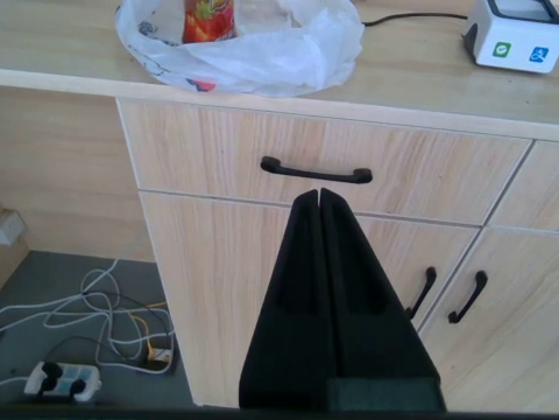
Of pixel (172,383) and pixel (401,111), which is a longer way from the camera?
pixel (172,383)
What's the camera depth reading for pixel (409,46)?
roughly 520 millimetres
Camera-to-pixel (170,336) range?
roughly 1185 millimetres
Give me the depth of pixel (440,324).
roughly 638 millimetres
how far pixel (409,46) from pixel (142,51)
roughly 353 millimetres
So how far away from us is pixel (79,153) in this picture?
roughly 1078 millimetres
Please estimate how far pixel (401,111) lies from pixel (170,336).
roughly 1036 millimetres
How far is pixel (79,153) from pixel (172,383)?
roughly 690 millimetres
